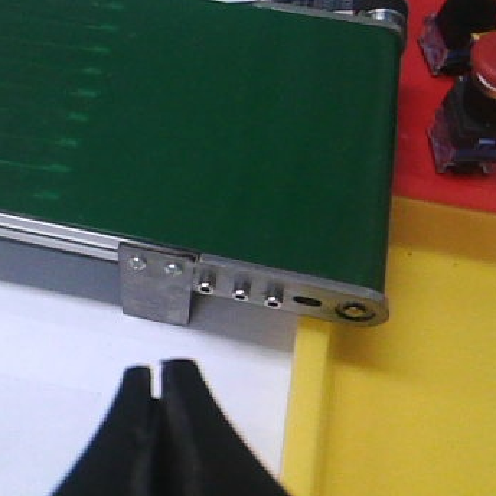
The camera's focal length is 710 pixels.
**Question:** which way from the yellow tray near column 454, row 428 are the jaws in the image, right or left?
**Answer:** left

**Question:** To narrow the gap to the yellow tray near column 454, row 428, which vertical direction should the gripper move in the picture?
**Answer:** down

